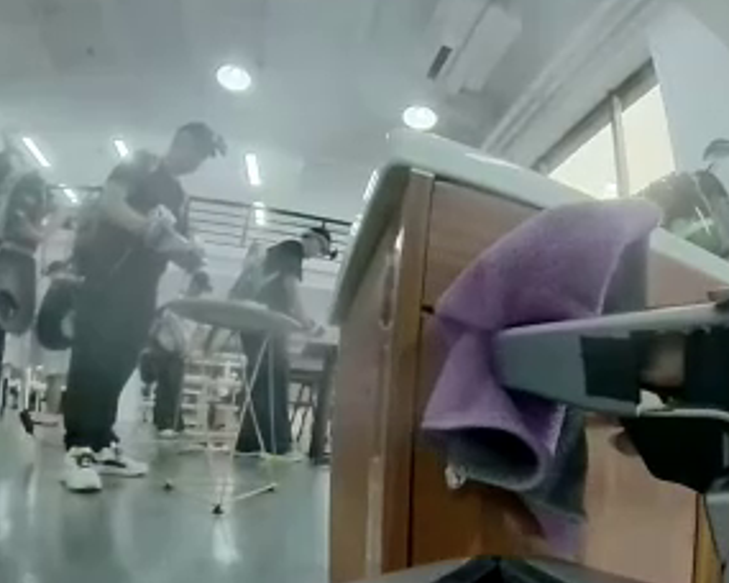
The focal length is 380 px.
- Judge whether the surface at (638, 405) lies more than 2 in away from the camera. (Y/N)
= Y
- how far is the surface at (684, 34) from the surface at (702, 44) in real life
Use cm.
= 30.8
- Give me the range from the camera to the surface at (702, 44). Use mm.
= 2370
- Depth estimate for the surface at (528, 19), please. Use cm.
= 396.2
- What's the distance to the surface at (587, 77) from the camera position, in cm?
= 403.7
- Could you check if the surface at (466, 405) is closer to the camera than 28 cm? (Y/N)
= Y
